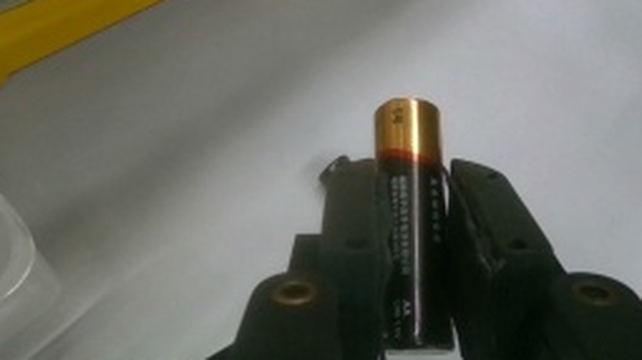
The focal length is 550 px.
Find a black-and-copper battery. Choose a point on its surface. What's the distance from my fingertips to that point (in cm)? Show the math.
Where the fingertips would meet: pixel (406, 210), depth ≈ 11.4 cm
Black-and-copper battery: pixel (406, 117), depth ≈ 9.5 cm
Ahead = object depth - fingertip depth = 9.5 - 11.4 = -1.9 cm
Right of the fingertips ≈ -0.1 cm
Down from the fingertips ≈ -1.7 cm
Distance = √(ahead² + right² + down²) = √((-1.9)² + (-0.1)² + (-1.7)²) = 2.6 cm
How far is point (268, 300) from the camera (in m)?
0.068
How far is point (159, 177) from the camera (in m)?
0.190
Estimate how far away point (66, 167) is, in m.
0.182
